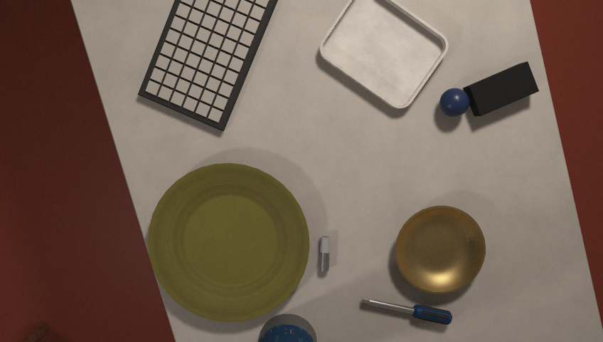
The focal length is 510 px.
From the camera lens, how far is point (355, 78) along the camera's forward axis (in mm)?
703

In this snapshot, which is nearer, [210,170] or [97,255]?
[210,170]

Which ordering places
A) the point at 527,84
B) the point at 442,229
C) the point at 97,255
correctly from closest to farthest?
the point at 527,84 < the point at 442,229 < the point at 97,255

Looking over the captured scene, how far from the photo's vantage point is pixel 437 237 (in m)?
0.739

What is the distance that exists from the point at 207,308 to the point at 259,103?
12.05 inches

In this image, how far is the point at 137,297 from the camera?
1.628m

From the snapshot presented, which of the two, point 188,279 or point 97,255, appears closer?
point 188,279

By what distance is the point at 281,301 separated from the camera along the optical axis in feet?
2.396

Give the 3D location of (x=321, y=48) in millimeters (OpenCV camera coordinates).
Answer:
(28, -169, 700)

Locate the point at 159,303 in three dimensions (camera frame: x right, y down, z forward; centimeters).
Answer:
(-45.5, 42.6, 162.9)

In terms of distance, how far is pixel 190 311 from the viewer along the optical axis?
0.734 m

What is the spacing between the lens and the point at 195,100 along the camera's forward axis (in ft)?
2.339

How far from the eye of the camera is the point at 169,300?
757 millimetres

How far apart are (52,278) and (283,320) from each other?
118.9 centimetres

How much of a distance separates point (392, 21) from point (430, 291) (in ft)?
1.267

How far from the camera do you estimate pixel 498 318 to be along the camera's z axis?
754 mm

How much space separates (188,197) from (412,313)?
0.366m
